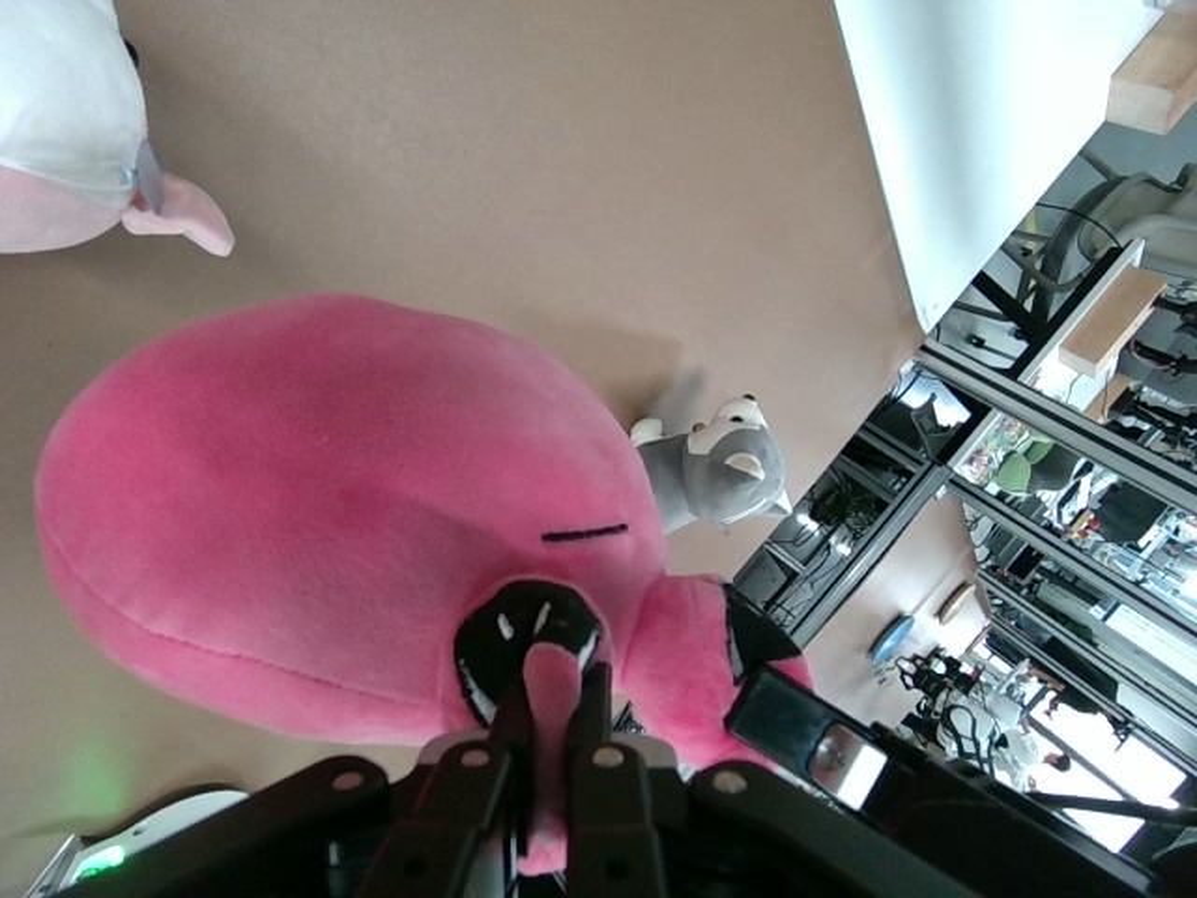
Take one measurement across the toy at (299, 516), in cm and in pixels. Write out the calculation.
Physical span ≈ 16.3 cm
Edges: (34, 498), (664, 542)
Span in the image = sqrt((664 - 34)^2 + (542 - 498)^2) = 632 px
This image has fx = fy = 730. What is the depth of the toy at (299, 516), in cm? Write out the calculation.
Distance = focal length * physical span / span in the image = 730 * 16.3 / 632 = 18.8 cm
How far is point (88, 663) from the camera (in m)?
0.528
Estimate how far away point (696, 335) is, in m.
0.768
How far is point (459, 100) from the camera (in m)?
0.470
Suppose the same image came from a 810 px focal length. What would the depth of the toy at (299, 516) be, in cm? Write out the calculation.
Distance = focal length * physical span / span in the image = 810 * 16.3 / 632 = 20.9 cm
